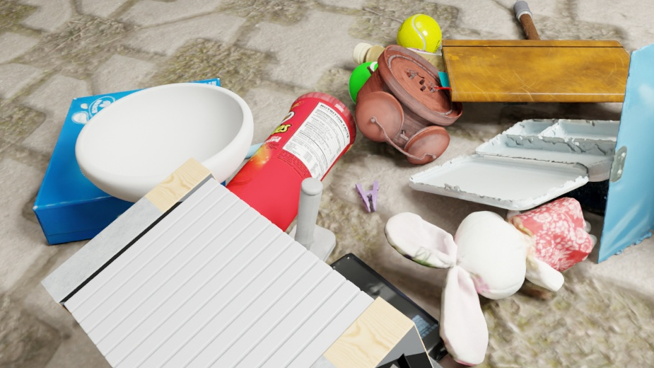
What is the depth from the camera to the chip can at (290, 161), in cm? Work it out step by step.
Edge pixels: (338, 99), (254, 209)
Actual size across the view ≈ 15.0 cm
Apparent size = sqrt((338 - 254)^2 + (209 - 99)^2) = 138 px
Focal length ≈ 650 px
Distance from the camera = focal length * actual size / apparent size = 650 * 15.0 / 138 = 70.7 cm
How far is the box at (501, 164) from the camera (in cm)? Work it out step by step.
Edge pixels: (430, 193), (619, 121)
Actual size across the view ≈ 20.7 cm
Apparent size = sqrt((619 - 430)^2 + (193 - 121)^2) = 202 px
Distance from the camera = focal length * actual size / apparent size = 650 * 20.7 / 202 = 66.6 cm
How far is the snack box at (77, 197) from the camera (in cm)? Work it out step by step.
Edge pixels: (91, 95), (77, 241)
Actual size across the view ≈ 17.8 cm
Apparent size = sqrt((91 - 77)^2 + (241 - 95)^2) = 147 px
Distance from the camera = focal length * actual size / apparent size = 650 * 17.8 / 147 = 78.7 cm
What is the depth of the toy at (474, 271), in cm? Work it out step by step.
Edge pixels: (386, 238), (593, 238)
Actual size across the view ≈ 18.9 cm
Apparent size = 593 - 386 = 207 px
Distance from the camera = focal length * actual size / apparent size = 650 * 18.9 / 207 = 59.3 cm
